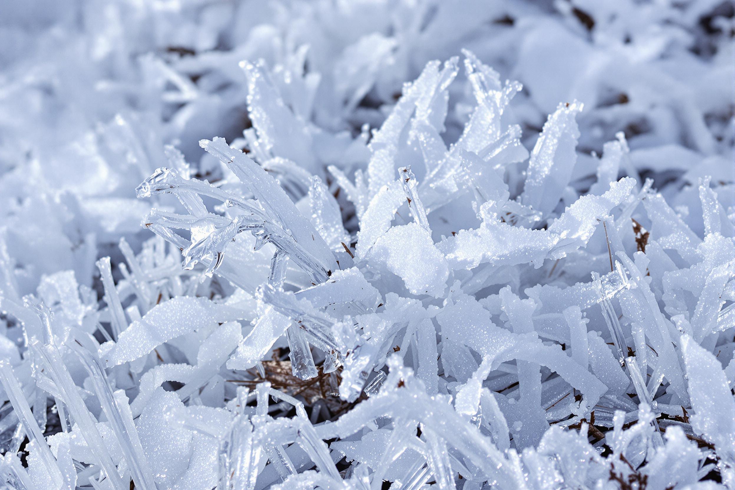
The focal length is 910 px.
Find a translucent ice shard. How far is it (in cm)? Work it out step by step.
Location: (167, 326)
Endpoints: (107, 352), (242, 311)
Size in the image = sqrt((242 - 107)**2 + (352 - 311)**2) = 141 px
Real size ~ 3.2 cm
Depth = focal length * real size / size in the image = 910 * 3.2 / 141 = 20.7 cm
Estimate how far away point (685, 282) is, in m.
0.205
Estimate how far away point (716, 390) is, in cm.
18.3
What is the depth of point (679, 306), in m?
0.206
